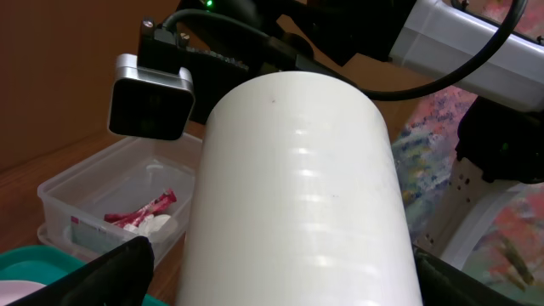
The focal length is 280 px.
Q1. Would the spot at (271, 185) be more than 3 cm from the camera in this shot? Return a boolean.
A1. True

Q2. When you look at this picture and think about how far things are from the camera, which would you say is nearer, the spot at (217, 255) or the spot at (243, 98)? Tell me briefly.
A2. The spot at (217, 255) is closer.

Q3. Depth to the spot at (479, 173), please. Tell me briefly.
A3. About 31 cm from the camera.

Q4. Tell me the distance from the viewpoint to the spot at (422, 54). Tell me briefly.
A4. I'd estimate 22 cm.

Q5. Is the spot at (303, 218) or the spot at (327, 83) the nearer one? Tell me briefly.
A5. That would be the spot at (303, 218).

